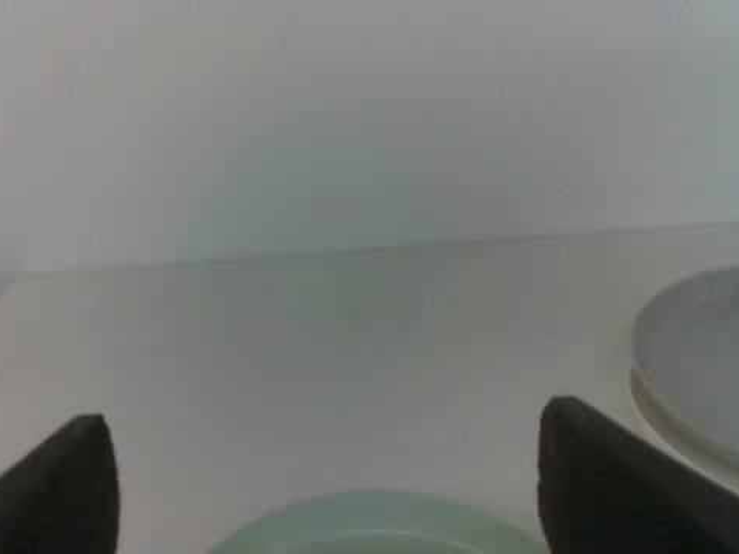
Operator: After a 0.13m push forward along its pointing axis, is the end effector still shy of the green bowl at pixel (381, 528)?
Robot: yes
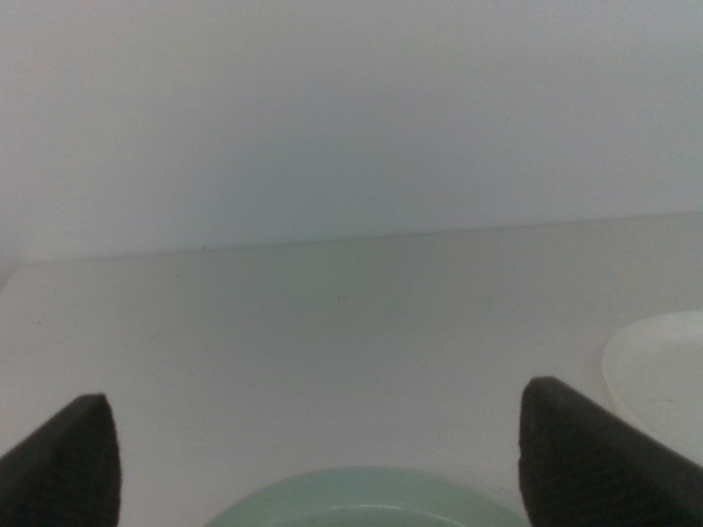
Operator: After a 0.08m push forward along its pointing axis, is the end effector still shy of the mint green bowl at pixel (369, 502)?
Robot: yes
